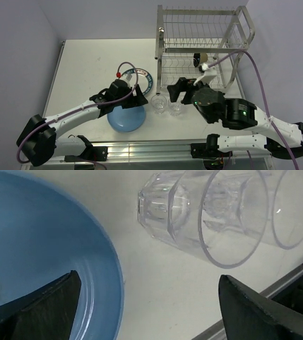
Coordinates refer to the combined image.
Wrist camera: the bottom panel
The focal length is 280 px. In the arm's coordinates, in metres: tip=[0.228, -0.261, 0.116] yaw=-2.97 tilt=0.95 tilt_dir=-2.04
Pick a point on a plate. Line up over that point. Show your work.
Plate: pixel (5, 252)
Where the gripper would land: (78, 253)
Gap right in the image: about -0.049 m
Gap up in the image: about 0.004 m
Image right, in the arm's axes = (cos(yaw), sin(yaw)) = (cos(-2.97), sin(-2.97)) = (-0.985, -0.171)
Image up, in the arm's axes = (-sin(yaw), cos(yaw)) = (0.171, -0.985)
Move = gap right * image right + gap up * image up = -0.049 * (-0.985, -0.171) + 0.004 * (0.171, -0.985) = (0.049, 0.004) m
New position = tip + move = (0.228, -0.261) + (0.049, 0.004) = (0.277, -0.257) m
Distance to move = sqrt(0.049^2 + 0.004^2) = 0.049 m
Lined up before the move (within 0.02 m)? 0.049 >= 0.02, so no
